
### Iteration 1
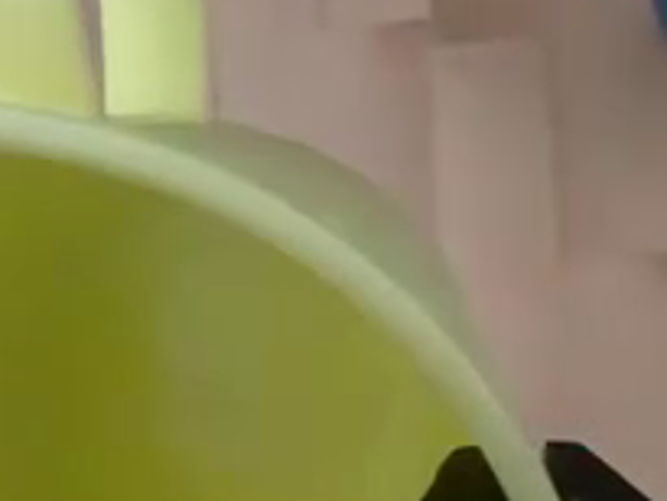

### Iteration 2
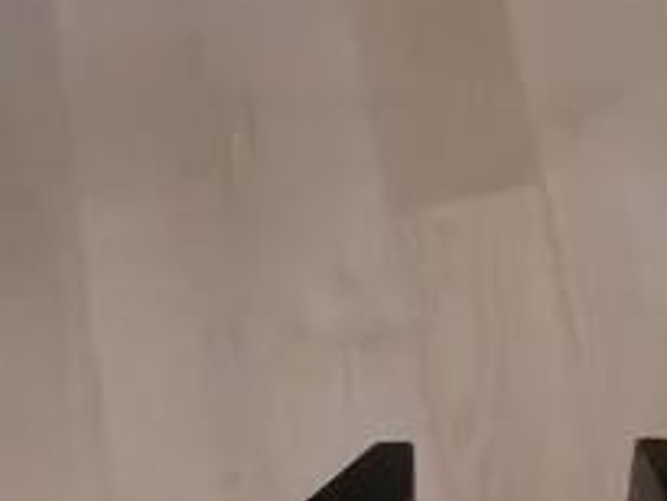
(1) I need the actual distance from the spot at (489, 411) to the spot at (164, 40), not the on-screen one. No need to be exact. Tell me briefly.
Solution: Just about 15cm.
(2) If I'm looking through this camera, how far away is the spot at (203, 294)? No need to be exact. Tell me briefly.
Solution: Estimated at 32cm.
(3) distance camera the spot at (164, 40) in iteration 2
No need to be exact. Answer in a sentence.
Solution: I'd estimate 34cm.
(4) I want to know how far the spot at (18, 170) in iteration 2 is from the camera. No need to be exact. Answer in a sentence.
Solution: The camera is 34cm from the spot at (18, 170) in iteration 2.
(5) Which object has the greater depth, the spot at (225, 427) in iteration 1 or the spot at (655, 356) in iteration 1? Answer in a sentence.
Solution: It would be the spot at (655, 356) in iteration 1.
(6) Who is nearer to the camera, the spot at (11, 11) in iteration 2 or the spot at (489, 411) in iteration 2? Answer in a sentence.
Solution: The spot at (489, 411) in iteration 2 is nearer the lens.
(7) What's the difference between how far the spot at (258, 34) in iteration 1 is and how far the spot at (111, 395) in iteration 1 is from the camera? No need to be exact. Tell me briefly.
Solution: Close to 33cm.
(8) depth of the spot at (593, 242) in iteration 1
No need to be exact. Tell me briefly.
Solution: Close to 40cm.
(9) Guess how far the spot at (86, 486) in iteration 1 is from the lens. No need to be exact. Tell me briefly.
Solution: Roughly 15cm.
